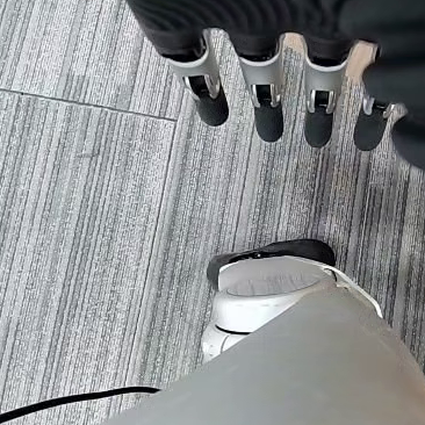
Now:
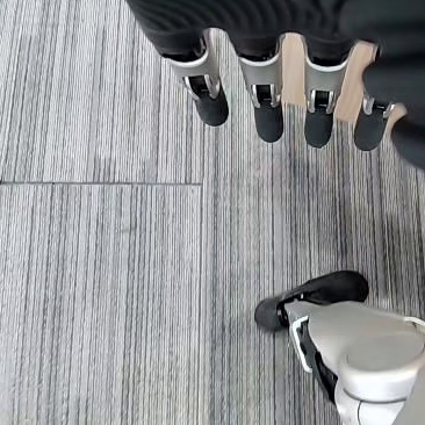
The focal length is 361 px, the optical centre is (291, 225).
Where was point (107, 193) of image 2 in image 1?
[74, 113]
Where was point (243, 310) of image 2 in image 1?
[197, 262]
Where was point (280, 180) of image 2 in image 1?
hidden
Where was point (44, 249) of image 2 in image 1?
[1, 160]
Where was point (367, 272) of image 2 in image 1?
[337, 245]
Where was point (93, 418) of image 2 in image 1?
[21, 343]
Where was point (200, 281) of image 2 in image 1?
[156, 223]
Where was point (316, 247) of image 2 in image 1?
[287, 209]
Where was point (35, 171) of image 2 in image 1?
[5, 78]
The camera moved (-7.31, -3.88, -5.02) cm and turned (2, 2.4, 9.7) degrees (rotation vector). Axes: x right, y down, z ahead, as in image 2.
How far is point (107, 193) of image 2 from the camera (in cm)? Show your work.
In image 1: (74, 113)
Lens distortion: small
With the camera's turn undone = (74, 113) rotated by (-2, -2.4, -9.7) degrees = (40, 164)
Shift in x = 40 - 107 = -67 px
Pixels from centre = 40 - 291 = -251 px
Depth = (focal length * move right - pixels from centre * move ahead) / shift = (361 * (-7.31) - (-251) * (-5.02)) / (-67) = (-2638.91 - 1260.02) / (-67) = -3898.93 / (-67) = 58.2 cm
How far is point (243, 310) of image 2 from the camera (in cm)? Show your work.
In image 1: (197, 262)
Lens distortion: small
With the camera's turn undone = (197, 262) rotated by (-2, -2.4, -9.7) degrees = (189, 292)
Shift in x = 189 - 243 = -54 px
Pixels from centre = 189 - 291 = -102 px
Depth = (focal length * move right - pixels from centre * move ahead) / shift = (361 * (-7.31) - (-102) * (-5.02)) / (-54) = (-2638.91 - 512.04) / (-54) = -3150.95 / (-54) = 58.4 cm
